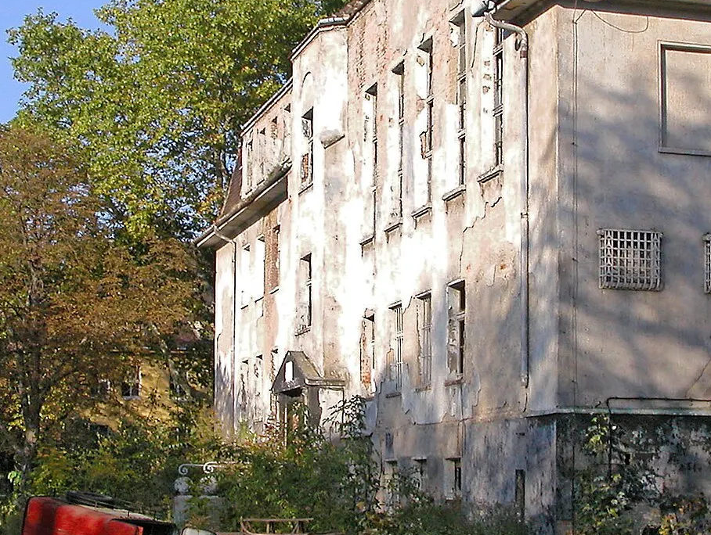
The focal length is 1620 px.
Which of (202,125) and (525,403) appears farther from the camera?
(202,125)

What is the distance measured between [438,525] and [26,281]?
88.8 ft

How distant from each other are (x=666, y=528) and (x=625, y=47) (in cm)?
625

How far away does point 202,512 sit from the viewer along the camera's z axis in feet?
80.0

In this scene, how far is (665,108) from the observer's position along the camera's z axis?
21.1 meters

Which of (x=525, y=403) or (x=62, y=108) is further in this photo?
(x=62, y=108)

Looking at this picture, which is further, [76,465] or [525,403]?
[76,465]

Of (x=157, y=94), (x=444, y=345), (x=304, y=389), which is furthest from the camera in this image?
(x=157, y=94)

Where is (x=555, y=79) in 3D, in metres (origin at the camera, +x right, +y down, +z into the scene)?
(2.58, -2.43, 20.70)

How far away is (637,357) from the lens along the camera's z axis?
2055 cm

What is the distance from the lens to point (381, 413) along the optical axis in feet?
90.3

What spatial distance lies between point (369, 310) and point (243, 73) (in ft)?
65.5

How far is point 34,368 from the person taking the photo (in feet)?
147

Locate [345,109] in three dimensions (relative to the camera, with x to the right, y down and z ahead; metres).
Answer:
(-0.18, -2.97, 30.15)

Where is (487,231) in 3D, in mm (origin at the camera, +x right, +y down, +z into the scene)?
(1861, -515, 22789)

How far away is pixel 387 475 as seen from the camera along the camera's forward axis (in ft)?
87.9

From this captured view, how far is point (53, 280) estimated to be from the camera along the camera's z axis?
45908 mm

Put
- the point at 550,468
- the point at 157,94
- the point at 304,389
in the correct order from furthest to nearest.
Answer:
the point at 157,94, the point at 304,389, the point at 550,468

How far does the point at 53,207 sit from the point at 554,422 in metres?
27.3

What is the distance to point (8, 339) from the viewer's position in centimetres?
4461

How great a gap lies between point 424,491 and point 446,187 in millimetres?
4589

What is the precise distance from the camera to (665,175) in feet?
69.0

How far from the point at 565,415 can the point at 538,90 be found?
4332 millimetres
